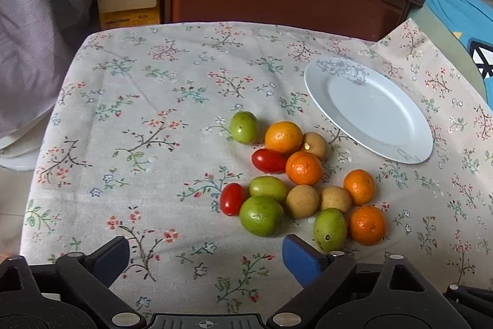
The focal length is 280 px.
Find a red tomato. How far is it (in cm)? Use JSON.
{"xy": [234, 195], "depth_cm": 20.5}
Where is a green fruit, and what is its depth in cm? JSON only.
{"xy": [260, 213], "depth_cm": 18.6}
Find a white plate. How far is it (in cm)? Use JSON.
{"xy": [358, 99], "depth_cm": 32.0}
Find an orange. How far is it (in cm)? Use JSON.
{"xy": [367, 222], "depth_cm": 18.8}
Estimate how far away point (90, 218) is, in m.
0.197
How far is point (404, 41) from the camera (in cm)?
36.6
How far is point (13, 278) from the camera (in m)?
0.076
